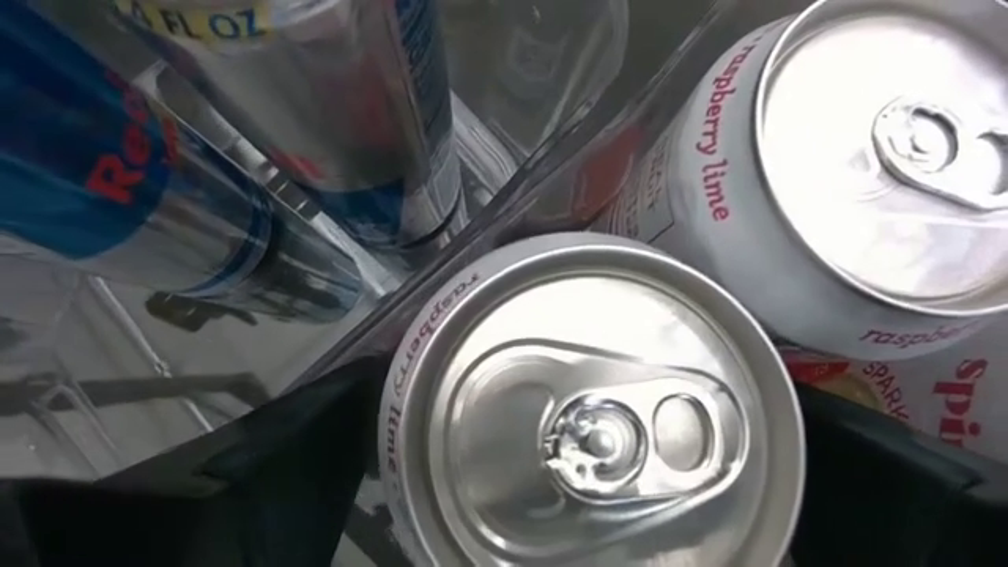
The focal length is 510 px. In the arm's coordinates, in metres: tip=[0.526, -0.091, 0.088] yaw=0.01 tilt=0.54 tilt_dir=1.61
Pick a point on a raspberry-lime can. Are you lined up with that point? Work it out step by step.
Raspberry-lime can: pixel (591, 418)
Where the gripper would land: (554, 373)
Error right in the picture ≈ 0.003 m
Error up in the picture ≈ -0.007 m
Picture right, in the arm's axes = (cos(yaw), sin(yaw)) = (cos(0.01), sin(0.01)) = (1.000, 0.010)
Picture up, in the arm's axes = (-sin(yaw), cos(yaw)) = (-0.010, 1.000)
Move = error right × picture right + error up × picture up = 0.003 × (1.000, 0.010) + (-0.007) × (-0.010, 1.000) = (0.003, -0.007) m
Goal = tip + move = (0.526, -0.091) + (0.003, -0.007) = (0.529, -0.098) m
Distance to move = √(0.003² + (-0.007)²) = 0.008 m
Lined up (within 0.02 m)? 0.008 < 0.02, so yes
